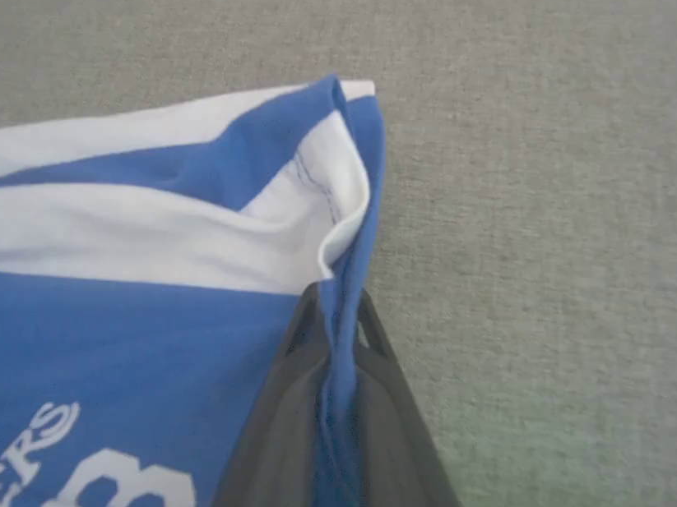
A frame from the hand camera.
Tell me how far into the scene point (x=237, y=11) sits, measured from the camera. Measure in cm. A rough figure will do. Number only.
15
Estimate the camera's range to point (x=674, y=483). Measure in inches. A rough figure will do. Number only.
4
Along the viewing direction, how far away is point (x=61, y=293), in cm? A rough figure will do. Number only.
11
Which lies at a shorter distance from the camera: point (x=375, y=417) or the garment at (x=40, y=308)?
point (x=375, y=417)
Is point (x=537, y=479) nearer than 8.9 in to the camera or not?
Yes
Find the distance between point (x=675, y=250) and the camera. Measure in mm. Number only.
113
